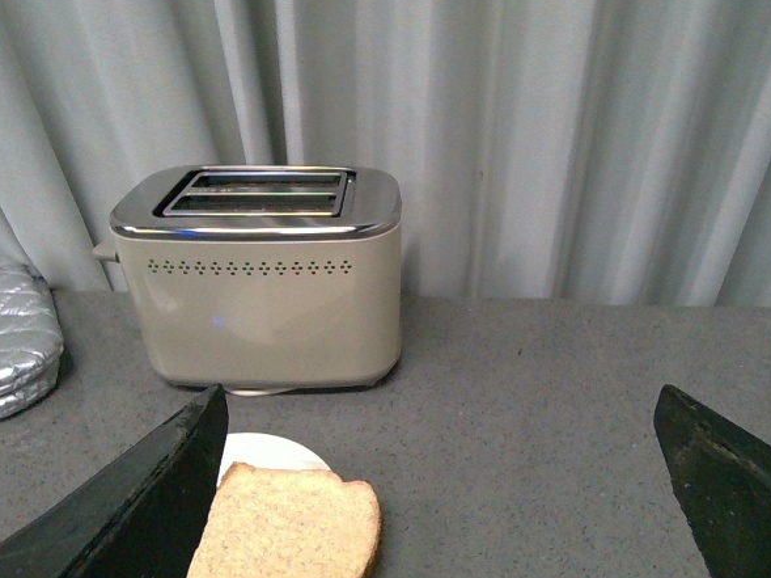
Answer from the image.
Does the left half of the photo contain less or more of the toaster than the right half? More
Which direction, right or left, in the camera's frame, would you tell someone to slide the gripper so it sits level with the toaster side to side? Left
